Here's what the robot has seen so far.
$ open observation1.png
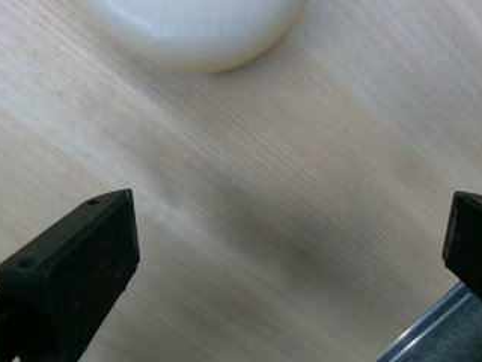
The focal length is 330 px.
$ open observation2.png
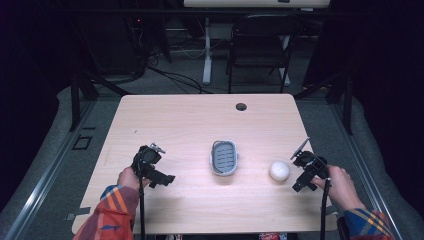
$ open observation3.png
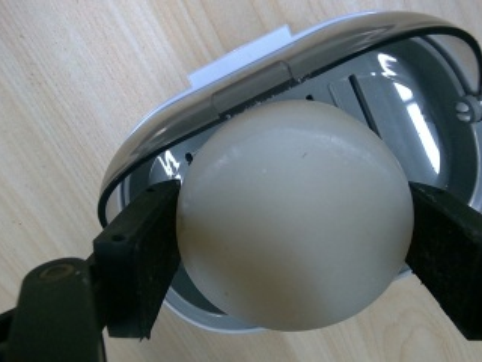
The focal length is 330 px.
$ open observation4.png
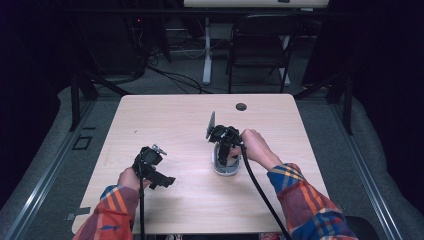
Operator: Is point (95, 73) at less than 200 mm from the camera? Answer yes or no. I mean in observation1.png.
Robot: yes
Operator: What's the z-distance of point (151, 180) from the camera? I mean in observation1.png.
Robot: 124 mm.
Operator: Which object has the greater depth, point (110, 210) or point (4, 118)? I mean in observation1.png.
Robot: Probably point (4, 118).
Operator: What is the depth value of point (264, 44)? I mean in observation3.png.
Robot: Looks like 143 mm.
